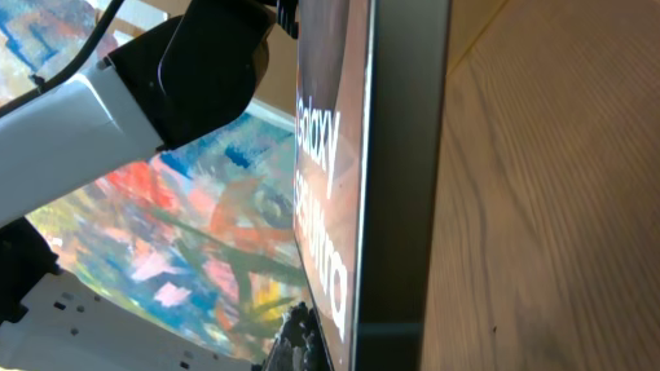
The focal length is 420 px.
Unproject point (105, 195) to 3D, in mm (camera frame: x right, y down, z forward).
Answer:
(-581, 27, 1066)

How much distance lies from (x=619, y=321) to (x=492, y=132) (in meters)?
0.28

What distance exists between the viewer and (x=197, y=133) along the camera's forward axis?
21.2cm

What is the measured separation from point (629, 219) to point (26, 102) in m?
0.38

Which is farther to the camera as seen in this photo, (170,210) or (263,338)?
(263,338)

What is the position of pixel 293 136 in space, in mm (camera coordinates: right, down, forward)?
(-76, -101, 865)

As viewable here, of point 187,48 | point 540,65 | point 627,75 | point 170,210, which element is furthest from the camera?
point 170,210

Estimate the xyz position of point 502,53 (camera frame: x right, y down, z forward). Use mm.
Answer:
(234, -179, 573)

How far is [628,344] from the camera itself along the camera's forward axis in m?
0.26

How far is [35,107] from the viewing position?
0.677 feet

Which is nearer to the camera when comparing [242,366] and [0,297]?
[0,297]

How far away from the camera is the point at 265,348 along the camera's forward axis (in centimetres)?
142.9

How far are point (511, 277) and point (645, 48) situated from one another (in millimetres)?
218

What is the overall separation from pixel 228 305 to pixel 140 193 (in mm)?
468

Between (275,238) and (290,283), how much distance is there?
18.5 cm

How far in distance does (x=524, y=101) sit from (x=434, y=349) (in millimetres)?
288

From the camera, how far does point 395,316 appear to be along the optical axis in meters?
0.05

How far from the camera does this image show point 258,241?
1.09 metres

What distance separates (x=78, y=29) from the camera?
78.5cm

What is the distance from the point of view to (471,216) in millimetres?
474

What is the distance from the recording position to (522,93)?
1.593 ft

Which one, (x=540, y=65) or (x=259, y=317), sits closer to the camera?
(x=540, y=65)

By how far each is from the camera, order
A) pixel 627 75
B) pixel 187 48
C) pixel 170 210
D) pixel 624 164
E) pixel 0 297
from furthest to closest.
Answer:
pixel 170 210, pixel 627 75, pixel 624 164, pixel 0 297, pixel 187 48
